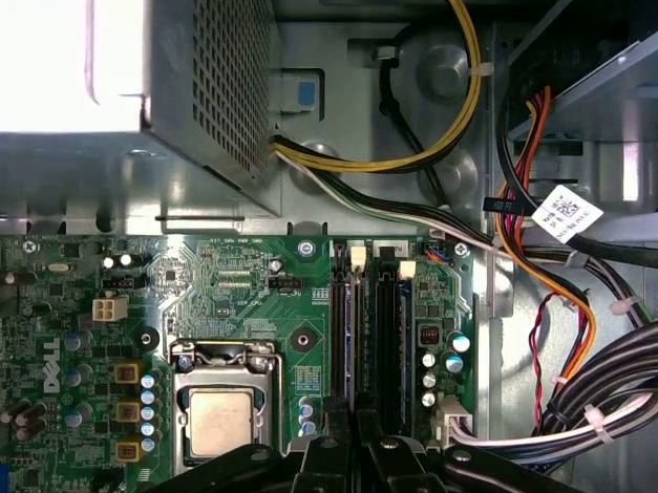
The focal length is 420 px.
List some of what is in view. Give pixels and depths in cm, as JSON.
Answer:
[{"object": "CPU socket", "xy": [224, 414], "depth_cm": 19.0}, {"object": "motherboard", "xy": [234, 299], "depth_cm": 19.6}]

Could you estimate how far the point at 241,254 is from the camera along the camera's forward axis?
0.649ft

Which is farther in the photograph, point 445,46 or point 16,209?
point 445,46

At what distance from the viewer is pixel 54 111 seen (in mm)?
56

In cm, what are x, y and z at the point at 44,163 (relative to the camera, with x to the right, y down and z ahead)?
(-5.3, -1.6, 7.6)

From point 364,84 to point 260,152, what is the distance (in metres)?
0.085

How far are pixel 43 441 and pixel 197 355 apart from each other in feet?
0.286

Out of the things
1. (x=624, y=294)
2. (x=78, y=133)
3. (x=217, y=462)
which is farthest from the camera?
(x=624, y=294)

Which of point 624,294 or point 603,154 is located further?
point 603,154

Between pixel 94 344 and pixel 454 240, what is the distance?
0.177 metres

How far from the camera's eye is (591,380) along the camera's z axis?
0.139m

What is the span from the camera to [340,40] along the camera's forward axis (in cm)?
20.7

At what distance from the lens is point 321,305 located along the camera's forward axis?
0.196 meters

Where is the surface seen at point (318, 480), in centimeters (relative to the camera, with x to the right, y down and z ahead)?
(-0.2, 4.9, 8.6)

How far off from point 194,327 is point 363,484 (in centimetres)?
11.8

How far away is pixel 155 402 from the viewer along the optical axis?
0.630ft

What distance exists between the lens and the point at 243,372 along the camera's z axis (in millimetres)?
191

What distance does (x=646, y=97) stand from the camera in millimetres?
145
